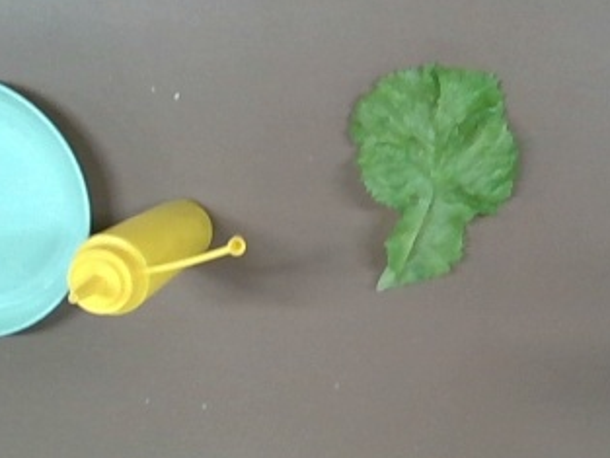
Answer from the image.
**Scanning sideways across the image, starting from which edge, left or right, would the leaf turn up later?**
left

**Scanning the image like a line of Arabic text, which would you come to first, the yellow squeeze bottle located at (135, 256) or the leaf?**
the leaf

